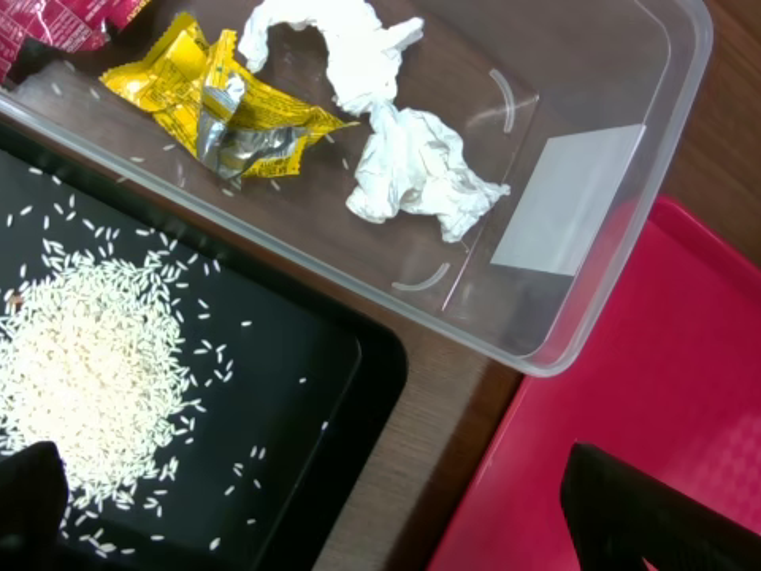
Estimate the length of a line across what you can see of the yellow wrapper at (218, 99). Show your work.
True size ≈ 8.9 cm
Endpoints: (153, 46), (300, 165)
Apparent size = sqrt((300 - 153)^2 + (165 - 46)^2) = 189 px
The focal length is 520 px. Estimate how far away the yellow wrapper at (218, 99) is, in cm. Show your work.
Distance from the camera = focal length * true size / apparent size = 520 * 8.9 / 189 = 24.5 cm
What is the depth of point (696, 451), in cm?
38.3
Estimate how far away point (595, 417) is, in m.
0.35
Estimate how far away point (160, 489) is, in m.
0.27
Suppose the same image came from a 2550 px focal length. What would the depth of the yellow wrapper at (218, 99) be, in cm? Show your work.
Distance from the camera = focal length * true size / apparent size = 2550 * 8.9 / 189 = 120.1 cm
